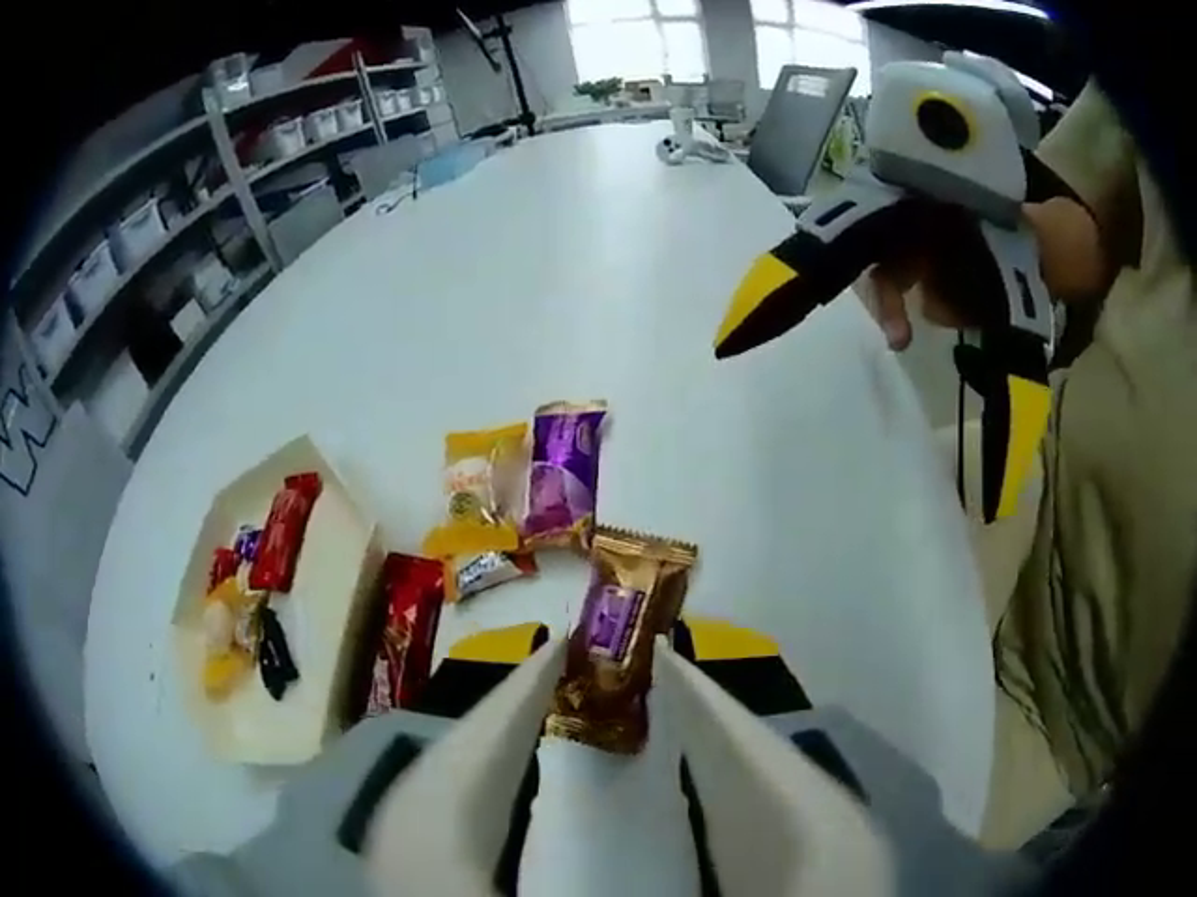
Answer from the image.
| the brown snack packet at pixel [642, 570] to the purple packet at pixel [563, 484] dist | 5 centimeters |
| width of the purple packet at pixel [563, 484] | 3 centimeters |
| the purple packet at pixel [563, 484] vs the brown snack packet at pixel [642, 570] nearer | the brown snack packet |
